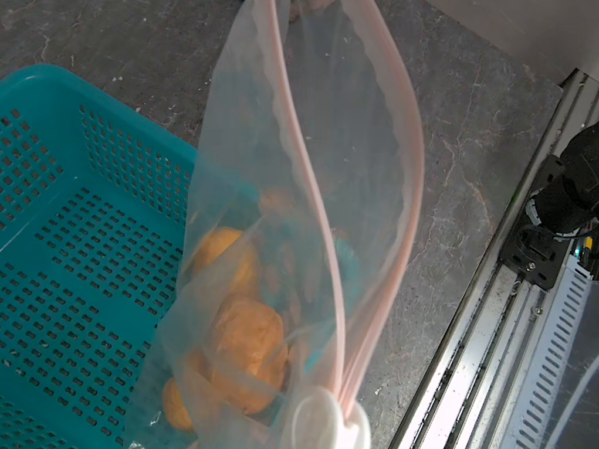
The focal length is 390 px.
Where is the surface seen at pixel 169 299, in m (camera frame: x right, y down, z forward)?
(-0.127, 0.070, 0.388)

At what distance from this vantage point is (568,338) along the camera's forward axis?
1.423 ft

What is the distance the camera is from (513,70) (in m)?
0.645

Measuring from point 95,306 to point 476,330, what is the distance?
0.395 metres

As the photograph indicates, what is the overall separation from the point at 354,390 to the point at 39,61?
594mm

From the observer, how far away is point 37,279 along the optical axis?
381mm

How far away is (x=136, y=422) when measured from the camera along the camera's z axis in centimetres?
32.8

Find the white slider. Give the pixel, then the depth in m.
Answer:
[322,445], 0.060 m

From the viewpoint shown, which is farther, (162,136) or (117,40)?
(117,40)

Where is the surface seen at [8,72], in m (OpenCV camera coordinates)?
(-0.344, -0.166, 0.496)

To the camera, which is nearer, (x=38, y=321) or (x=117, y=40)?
(x=38, y=321)

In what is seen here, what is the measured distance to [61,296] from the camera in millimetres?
376

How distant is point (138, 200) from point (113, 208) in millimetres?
30

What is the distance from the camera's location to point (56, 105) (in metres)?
0.385

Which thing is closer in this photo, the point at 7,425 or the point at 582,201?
the point at 7,425

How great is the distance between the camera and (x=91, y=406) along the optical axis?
33.6 centimetres

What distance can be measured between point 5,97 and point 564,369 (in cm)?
60.4

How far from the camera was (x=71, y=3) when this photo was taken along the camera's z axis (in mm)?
565
